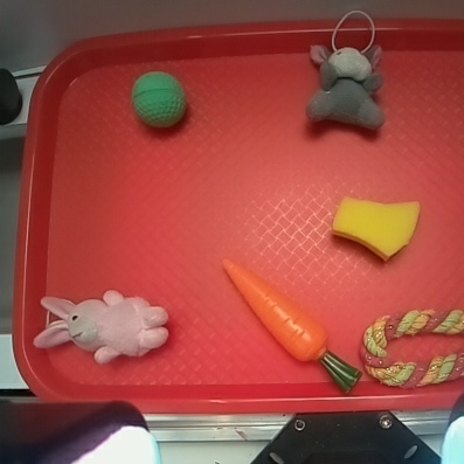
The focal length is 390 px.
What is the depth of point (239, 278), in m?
0.29
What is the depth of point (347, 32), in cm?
30.6
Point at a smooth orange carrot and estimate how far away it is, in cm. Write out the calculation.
Position in the image: (281, 312)
Edges: (226, 261), (352, 387)
Span in the image = √((352 - 226)² + (387 - 261)²) = 178 px
Actual span ≈ 13.1 cm
Depth = focal length × actual span / span in the image = 390 × 13.1 / 178 = 28.7 cm
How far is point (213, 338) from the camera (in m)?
0.29
